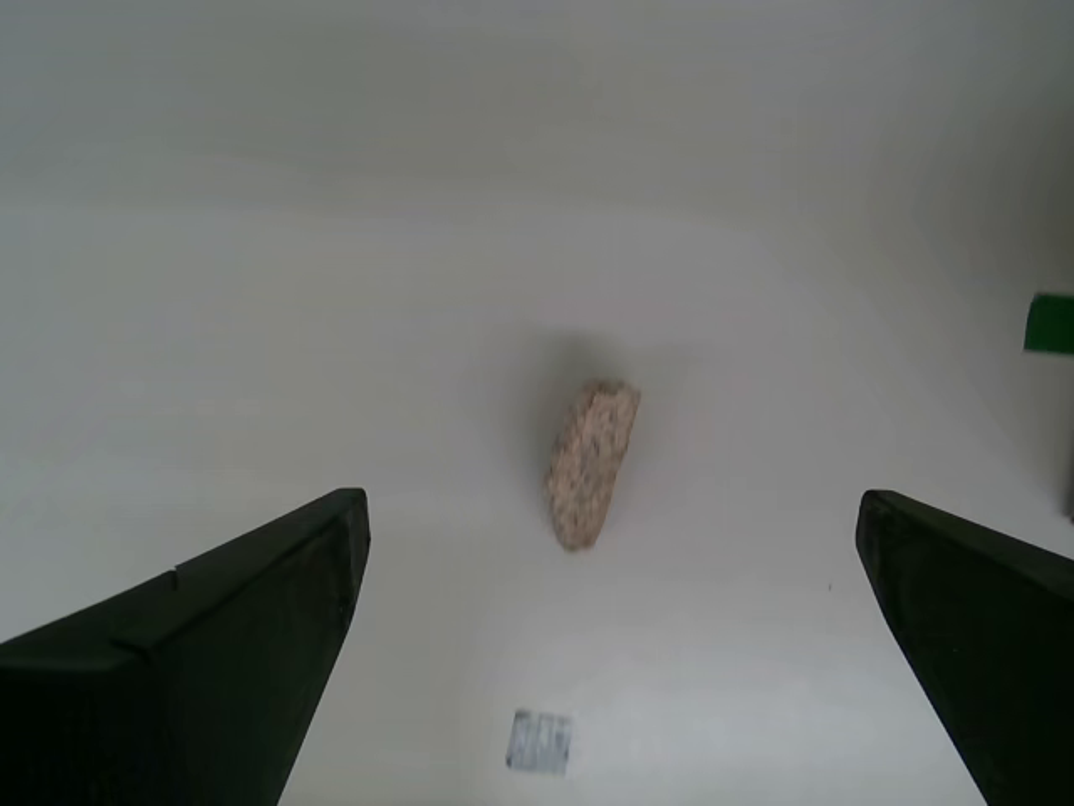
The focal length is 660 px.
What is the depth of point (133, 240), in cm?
25.5
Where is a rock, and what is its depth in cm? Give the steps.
Position in the image: (594, 437)
Edges: (562, 542), (610, 382)
Span in pixels = √((610 - 562)² + (542 - 382)²) = 167 px
Real span ≈ 6.3 cm
Distance = focal length × real span / span in pixels = 660 × 6.3 / 167 = 24.9 cm
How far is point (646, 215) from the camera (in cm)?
26.6
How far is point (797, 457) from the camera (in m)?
0.274
